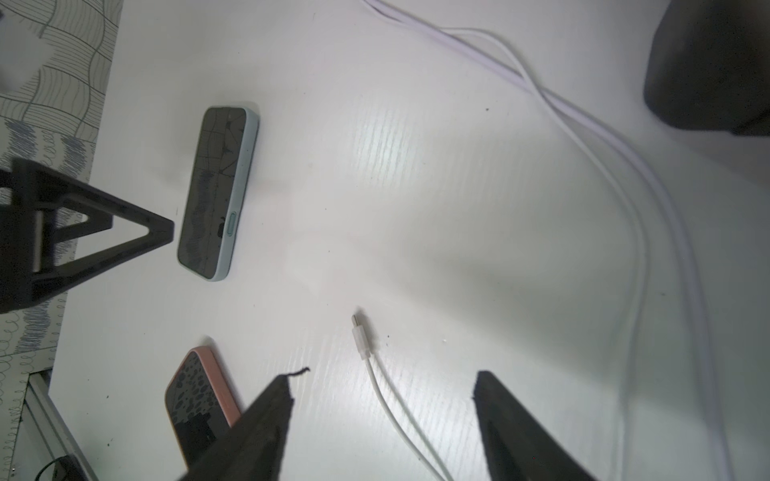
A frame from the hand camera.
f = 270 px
Query: Is the plug near x=360, y=336 within 1 inch of the gripper's line of approach? Return a boolean.
Result: False
Query: For this image, determine the depth of the plug near x=360, y=336. No need to be exact. Use a full sentence.
Result: The estimated depth of the plug near x=360, y=336 from the camera is 7 inches.
